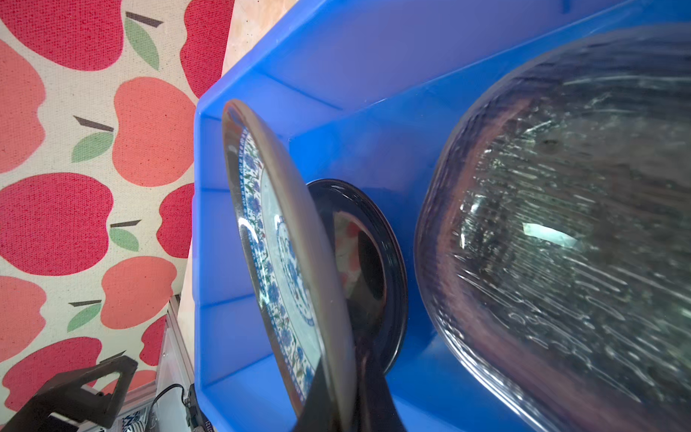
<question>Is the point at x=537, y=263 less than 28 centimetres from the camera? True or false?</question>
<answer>True.</answer>
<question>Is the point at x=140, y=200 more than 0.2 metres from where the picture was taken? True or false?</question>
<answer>True.</answer>
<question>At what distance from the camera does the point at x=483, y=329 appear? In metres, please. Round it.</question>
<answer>Around 0.13 metres.</answer>
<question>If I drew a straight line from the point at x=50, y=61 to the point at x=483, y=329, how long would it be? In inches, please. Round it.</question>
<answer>Around 23 inches.</answer>
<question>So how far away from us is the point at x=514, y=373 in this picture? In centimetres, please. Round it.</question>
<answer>Around 12 centimetres.</answer>
